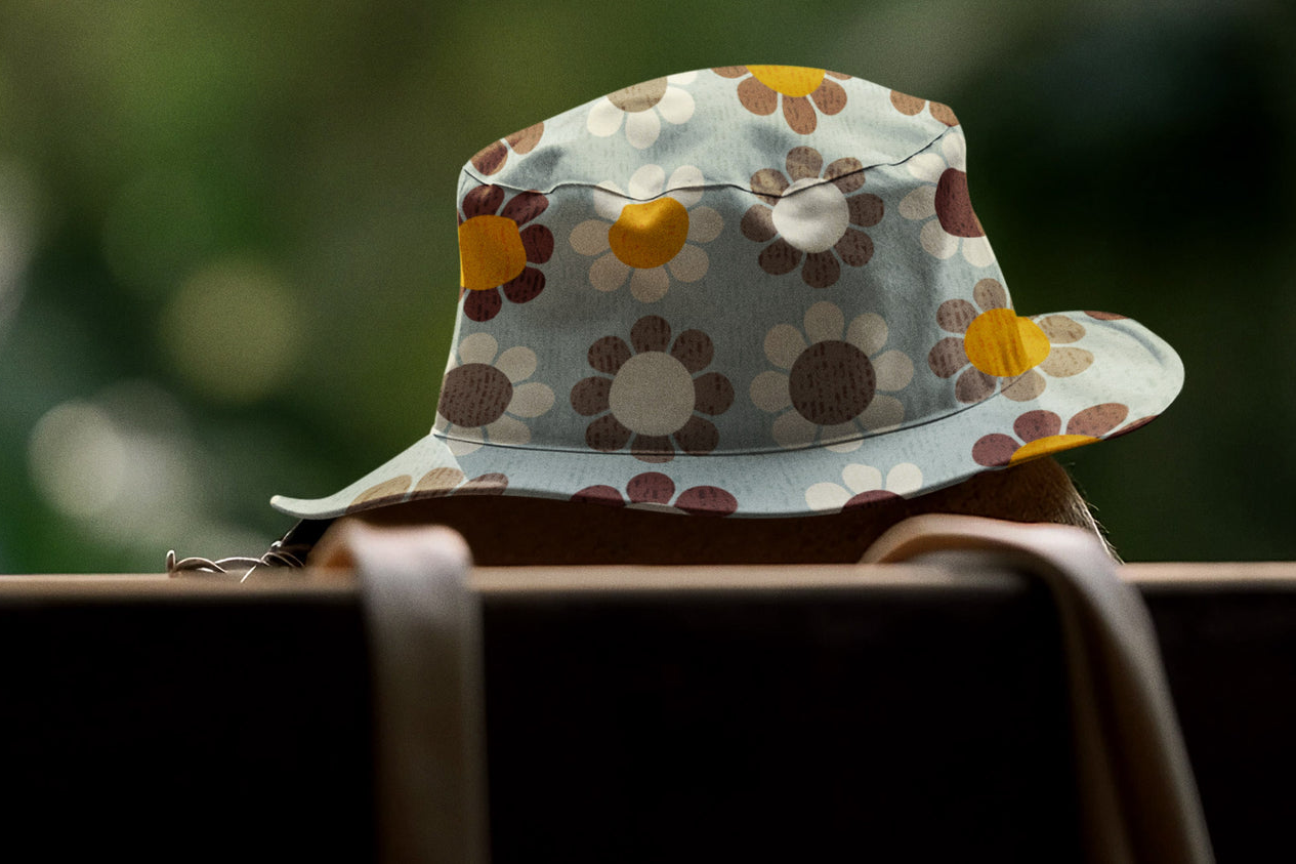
- Report the point-to-point distance between the floral bucket hat located at (746, 311) and the hat brim located at (821, 467). (in centimetres) Use a full sentence.
- Going straight from the floral bucket hat located at (746, 311) to the hat brim located at (821, 467) covers 6.0 centimeters.
- Compute the real length of the hat brim. (in centimetres) Use a full sentence.
- At full length, the hat brim measures close to 31.5 centimeters.
